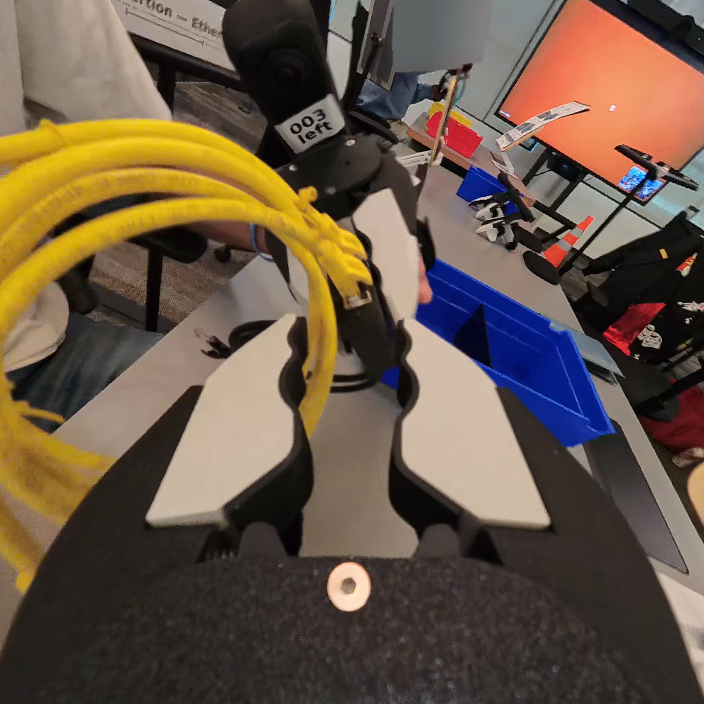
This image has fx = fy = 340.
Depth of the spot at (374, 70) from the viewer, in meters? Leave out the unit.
1.588

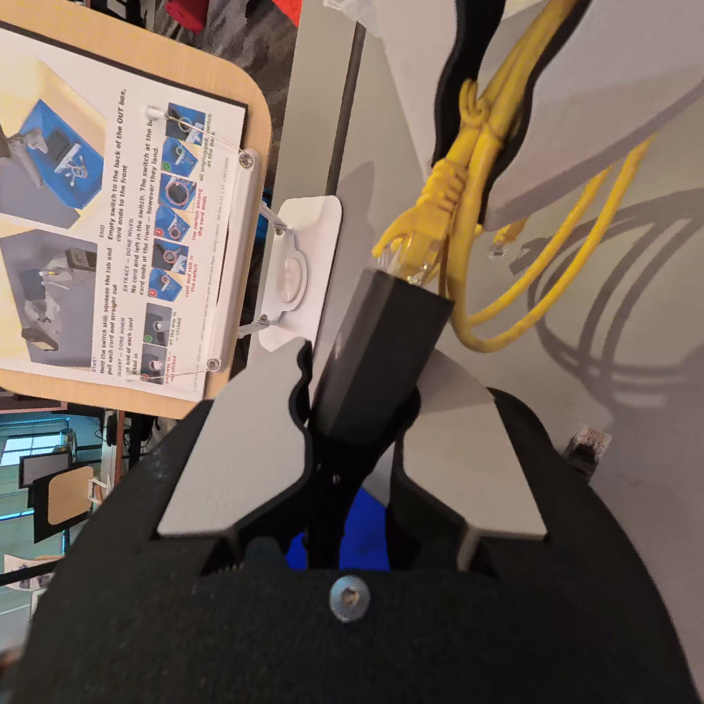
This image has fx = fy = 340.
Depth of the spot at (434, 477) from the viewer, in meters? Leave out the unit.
0.070

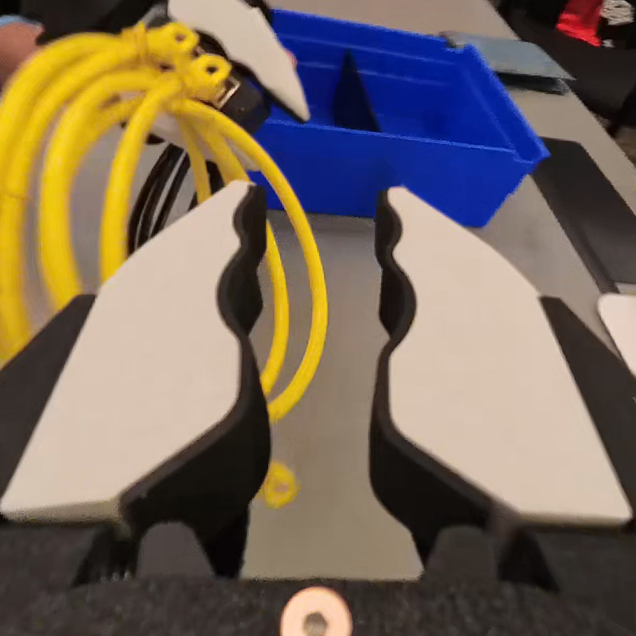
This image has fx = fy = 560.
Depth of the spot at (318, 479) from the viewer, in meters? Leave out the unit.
0.365

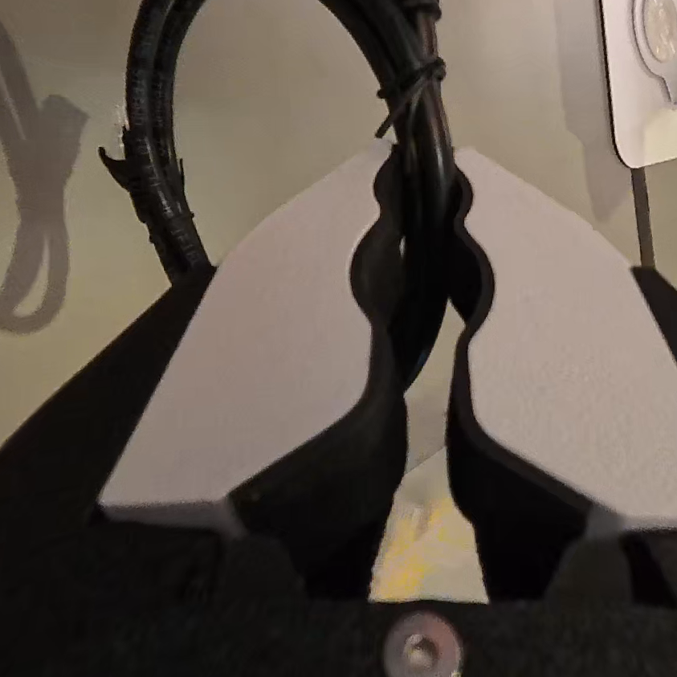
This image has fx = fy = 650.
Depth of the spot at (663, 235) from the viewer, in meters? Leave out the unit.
0.517

